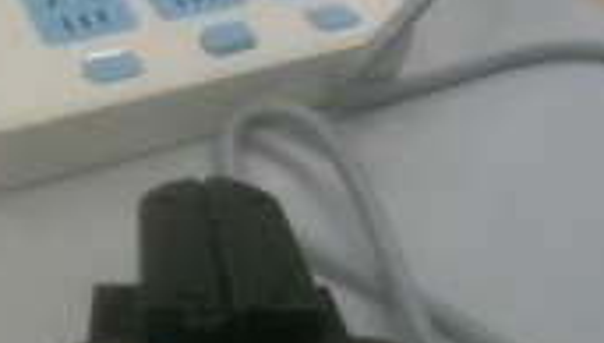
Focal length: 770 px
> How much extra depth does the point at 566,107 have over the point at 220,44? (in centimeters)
6.6
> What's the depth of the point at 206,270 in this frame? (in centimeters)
8.5
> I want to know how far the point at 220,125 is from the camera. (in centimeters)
26.6
